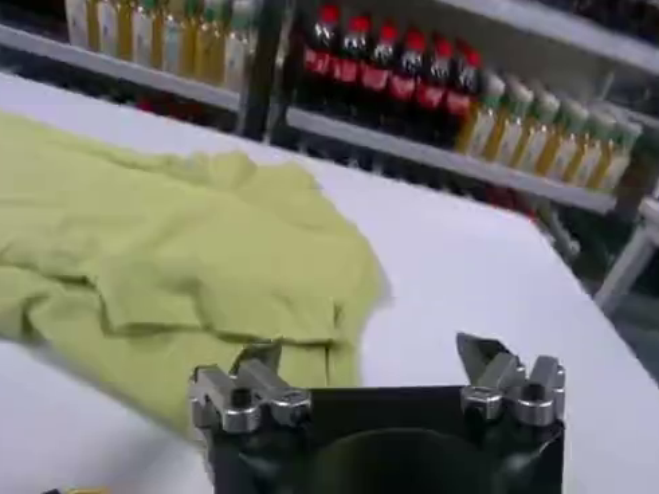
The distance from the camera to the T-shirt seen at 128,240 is 35.4 cm.
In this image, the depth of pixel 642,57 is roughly 98.5 cm.
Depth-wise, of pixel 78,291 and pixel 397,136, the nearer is pixel 78,291.
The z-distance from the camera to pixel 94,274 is 30.9 cm.
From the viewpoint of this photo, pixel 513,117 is 106.1 cm away.
